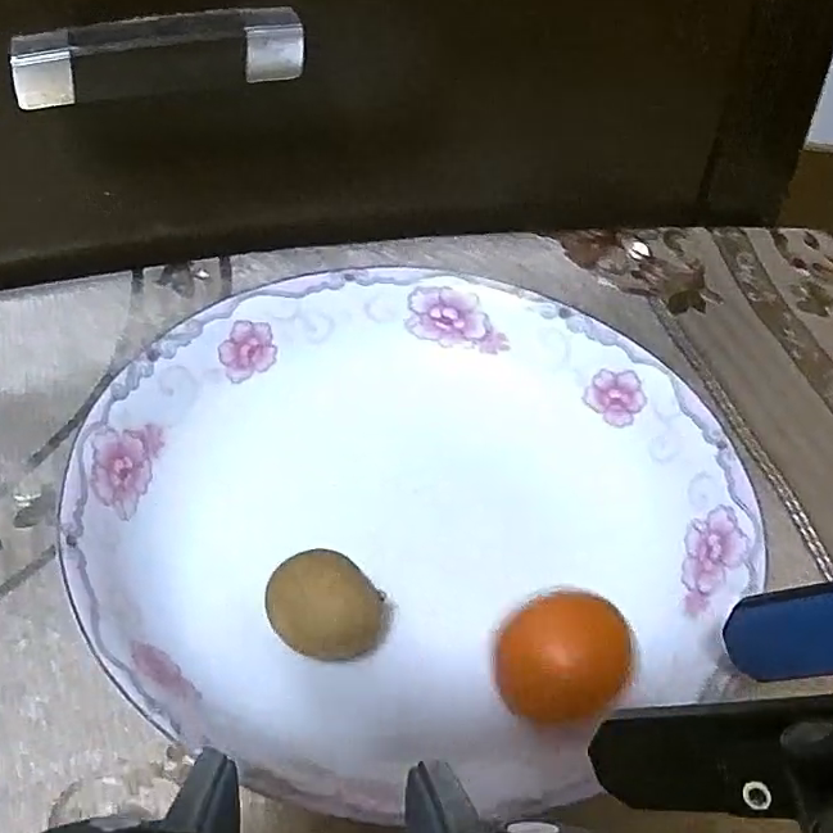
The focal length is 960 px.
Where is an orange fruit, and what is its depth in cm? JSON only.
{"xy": [569, 650], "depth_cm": 20.8}
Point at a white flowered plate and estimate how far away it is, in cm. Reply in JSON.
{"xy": [461, 435], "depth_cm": 28.2}
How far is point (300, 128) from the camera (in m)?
0.303
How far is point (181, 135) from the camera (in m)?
0.295
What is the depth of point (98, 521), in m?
0.234
